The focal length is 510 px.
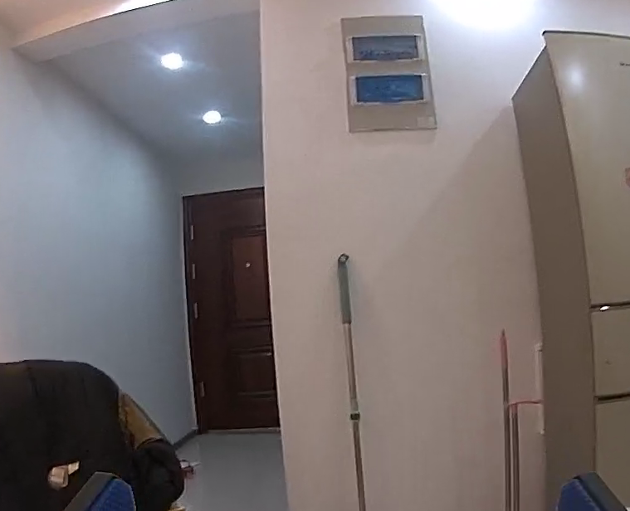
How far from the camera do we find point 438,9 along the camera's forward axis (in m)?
1.88

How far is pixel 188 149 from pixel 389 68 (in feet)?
9.03

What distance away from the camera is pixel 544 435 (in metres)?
1.60

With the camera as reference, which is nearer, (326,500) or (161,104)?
(326,500)

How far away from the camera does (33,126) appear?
2.31 metres

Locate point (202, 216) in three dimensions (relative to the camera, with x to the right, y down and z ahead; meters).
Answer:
(-1.029, -0.373, 4.590)

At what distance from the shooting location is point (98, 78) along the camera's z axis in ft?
9.07

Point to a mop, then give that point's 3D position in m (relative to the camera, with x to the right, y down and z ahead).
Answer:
(353,391), at (0.129, 0.463, 1.700)

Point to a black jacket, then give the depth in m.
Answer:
(50,432), 1.262 m

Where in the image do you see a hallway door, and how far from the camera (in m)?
(232, 308), 4.428 m

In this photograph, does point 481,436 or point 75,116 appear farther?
point 75,116

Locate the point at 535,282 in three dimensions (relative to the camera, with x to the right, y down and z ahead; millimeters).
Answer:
(779, 80, 1688)

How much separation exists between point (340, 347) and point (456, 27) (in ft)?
4.39

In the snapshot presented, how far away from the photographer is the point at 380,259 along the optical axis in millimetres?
1769

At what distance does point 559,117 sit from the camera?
132.4cm

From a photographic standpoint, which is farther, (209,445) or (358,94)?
(209,445)

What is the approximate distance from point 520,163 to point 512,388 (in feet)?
2.69

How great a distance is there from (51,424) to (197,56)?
213.5 cm

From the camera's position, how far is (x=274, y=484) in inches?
110.21

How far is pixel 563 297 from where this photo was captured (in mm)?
1430
